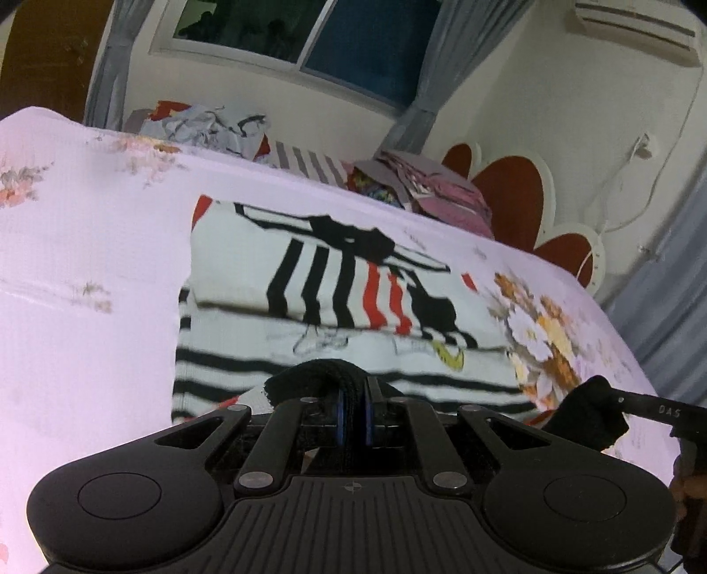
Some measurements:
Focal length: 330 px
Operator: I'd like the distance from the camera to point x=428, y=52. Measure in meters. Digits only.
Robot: 1.559
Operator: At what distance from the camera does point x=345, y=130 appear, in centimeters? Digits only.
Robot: 185.8
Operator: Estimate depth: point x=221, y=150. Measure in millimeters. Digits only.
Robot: 1204
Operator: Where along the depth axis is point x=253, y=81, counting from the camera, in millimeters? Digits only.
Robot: 1497
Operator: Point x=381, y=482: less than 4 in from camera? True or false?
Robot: true
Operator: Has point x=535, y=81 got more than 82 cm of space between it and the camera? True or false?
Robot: true
